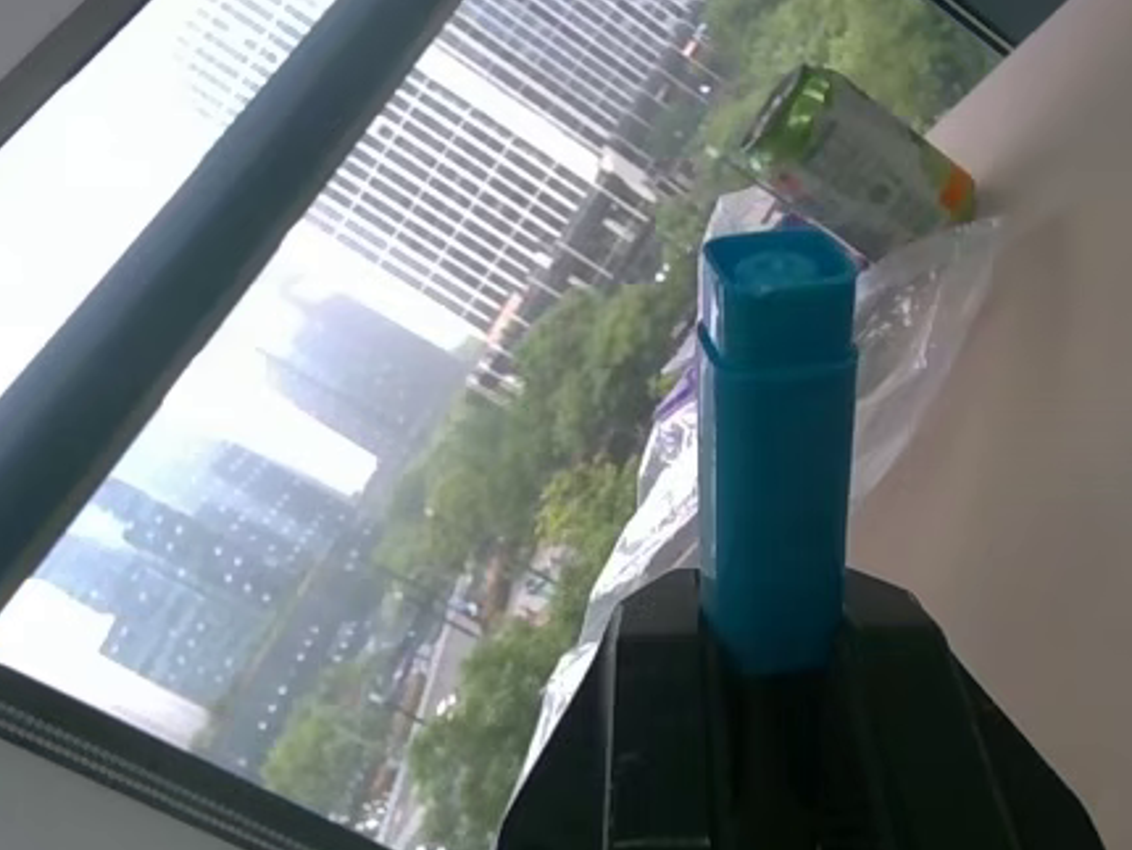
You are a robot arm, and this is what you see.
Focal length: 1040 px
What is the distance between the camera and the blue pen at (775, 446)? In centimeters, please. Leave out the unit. 7.4
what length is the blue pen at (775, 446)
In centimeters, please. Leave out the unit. 3.4
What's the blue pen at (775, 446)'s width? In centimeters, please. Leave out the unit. 1.1
